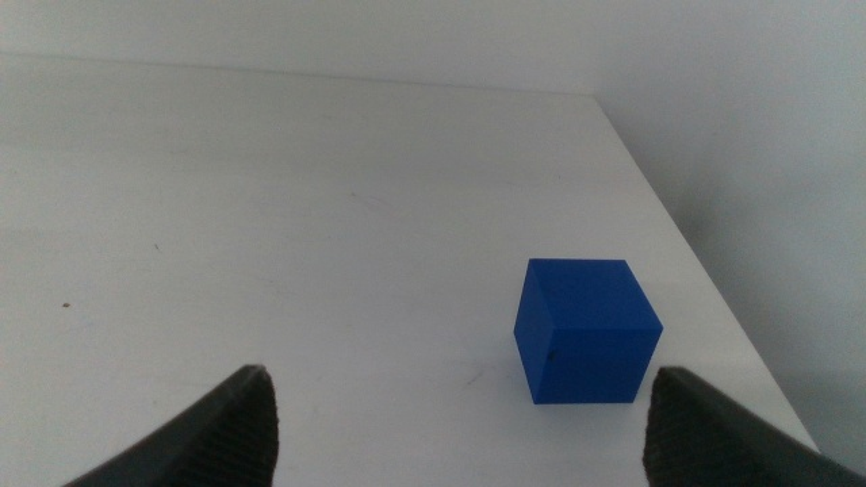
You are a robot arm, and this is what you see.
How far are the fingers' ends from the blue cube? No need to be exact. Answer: 6 inches
